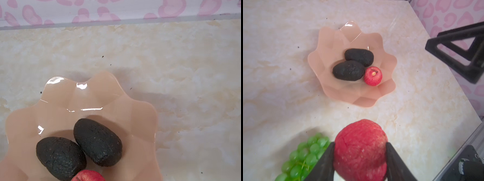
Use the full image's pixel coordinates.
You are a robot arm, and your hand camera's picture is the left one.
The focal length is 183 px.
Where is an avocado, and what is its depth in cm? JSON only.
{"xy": [60, 158], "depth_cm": 25.8}
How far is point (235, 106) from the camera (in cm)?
29.3
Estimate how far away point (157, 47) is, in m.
0.384
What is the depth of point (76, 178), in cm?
23.3
